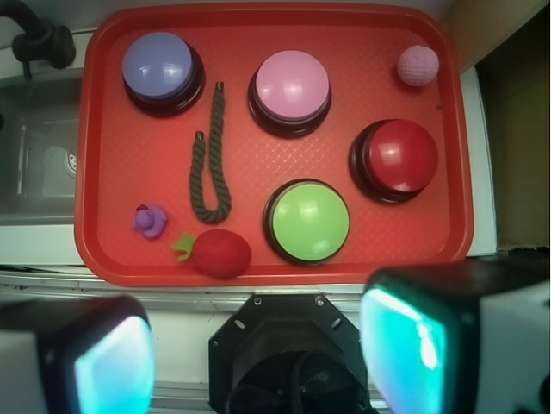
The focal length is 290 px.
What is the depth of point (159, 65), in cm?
27.4
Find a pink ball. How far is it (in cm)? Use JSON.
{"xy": [417, 64], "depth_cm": 27.8}
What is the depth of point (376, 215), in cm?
29.7
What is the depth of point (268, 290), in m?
0.284
